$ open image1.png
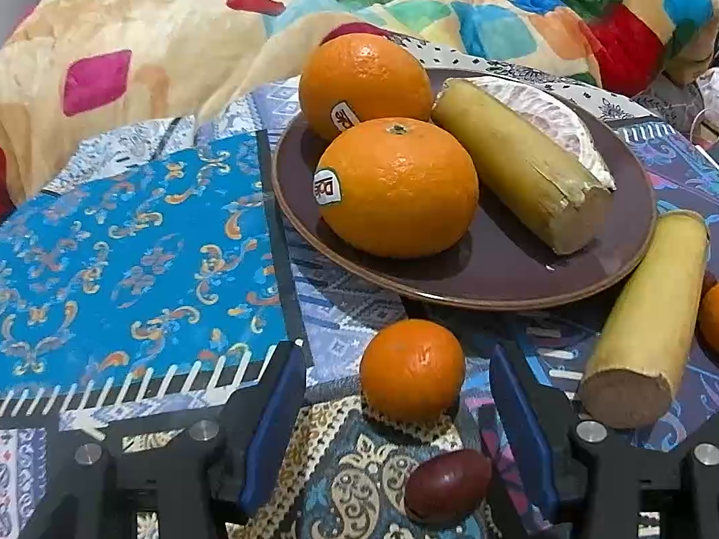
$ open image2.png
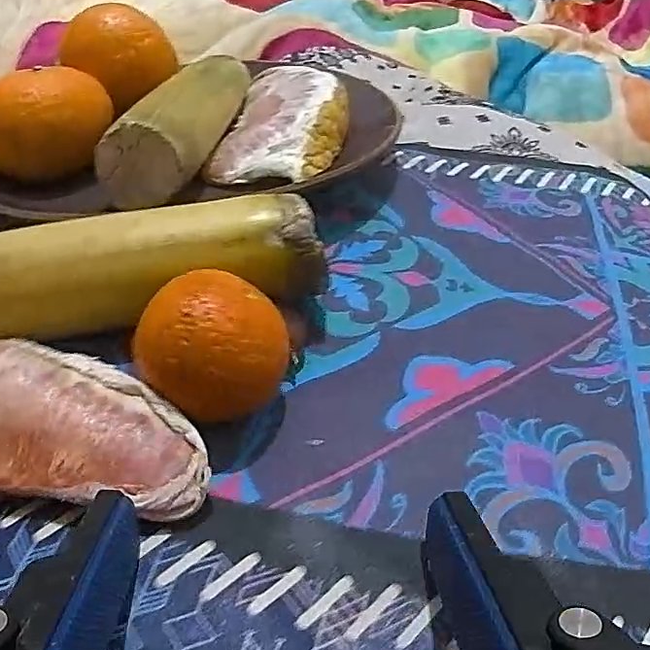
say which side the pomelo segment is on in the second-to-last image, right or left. right
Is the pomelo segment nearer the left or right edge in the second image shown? left
